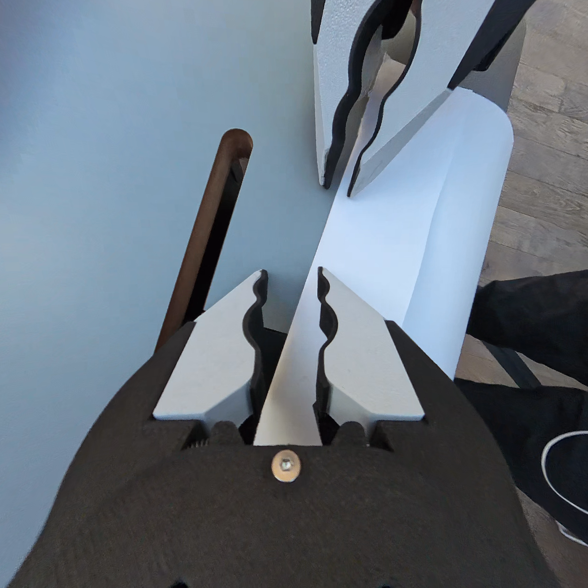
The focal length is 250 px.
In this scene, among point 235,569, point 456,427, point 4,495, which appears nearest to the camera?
point 235,569

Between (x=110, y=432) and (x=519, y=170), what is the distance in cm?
158.8

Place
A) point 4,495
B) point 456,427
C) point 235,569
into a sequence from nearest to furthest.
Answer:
1. point 235,569
2. point 456,427
3. point 4,495

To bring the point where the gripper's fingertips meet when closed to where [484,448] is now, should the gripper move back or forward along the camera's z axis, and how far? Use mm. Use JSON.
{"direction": "back", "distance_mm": 97}

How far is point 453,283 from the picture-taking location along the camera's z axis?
0.543ft

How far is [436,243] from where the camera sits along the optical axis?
0.544ft

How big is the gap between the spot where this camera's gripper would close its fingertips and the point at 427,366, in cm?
9.5

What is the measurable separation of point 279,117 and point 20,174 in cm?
16.2

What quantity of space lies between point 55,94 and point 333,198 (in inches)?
7.21

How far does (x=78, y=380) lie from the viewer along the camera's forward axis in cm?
14.7

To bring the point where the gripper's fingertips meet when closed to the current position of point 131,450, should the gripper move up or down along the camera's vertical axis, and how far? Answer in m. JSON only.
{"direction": "down", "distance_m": 0.050}

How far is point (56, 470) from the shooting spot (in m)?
0.144

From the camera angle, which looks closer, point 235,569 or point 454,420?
point 235,569

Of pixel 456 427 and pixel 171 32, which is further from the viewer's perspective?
pixel 171 32

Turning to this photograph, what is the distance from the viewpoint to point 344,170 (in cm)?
16.3

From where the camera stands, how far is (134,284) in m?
0.151

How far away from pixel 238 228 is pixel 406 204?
11.2cm

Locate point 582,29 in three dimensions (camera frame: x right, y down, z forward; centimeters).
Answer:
(133.3, -122.1, 114.0)

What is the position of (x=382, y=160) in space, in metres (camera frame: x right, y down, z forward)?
(0.048, -0.072, 0.133)

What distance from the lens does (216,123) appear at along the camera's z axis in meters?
0.159

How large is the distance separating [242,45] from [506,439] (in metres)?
0.602

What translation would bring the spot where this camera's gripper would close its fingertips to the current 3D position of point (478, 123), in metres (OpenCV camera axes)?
(0.128, -0.103, 0.018)

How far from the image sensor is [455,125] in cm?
17.0

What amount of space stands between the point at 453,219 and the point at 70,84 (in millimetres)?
260

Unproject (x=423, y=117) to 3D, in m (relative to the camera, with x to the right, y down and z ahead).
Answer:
(0.060, -0.082, 0.115)

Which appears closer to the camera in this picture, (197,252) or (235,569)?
(235,569)

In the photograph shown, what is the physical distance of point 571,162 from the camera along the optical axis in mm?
1113
